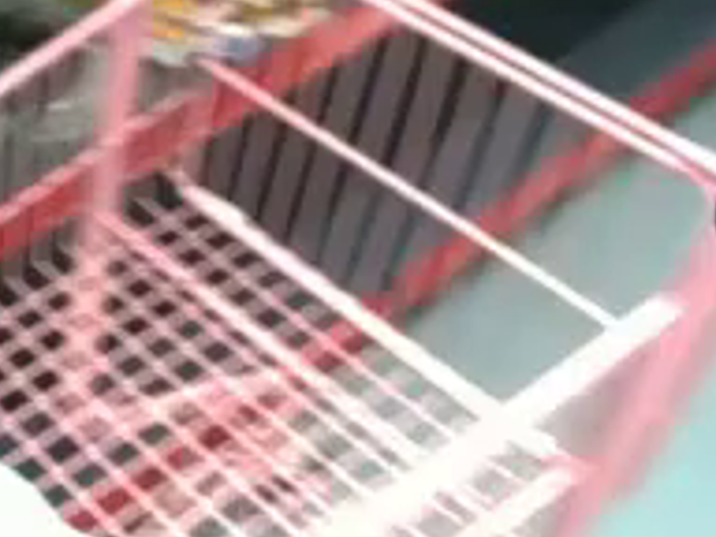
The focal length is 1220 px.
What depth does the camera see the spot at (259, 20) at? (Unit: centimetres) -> Roughly 110.3 centimetres from the viewpoint.
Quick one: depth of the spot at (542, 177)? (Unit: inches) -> 66.5 inches or so.
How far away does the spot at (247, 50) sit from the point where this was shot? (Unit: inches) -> Around 42.9 inches.
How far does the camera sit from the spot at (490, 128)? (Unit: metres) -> 1.502 metres from the camera.
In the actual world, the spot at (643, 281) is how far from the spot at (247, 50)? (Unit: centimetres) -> 78.8 centimetres or so.
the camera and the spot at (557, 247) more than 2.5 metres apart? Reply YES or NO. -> NO
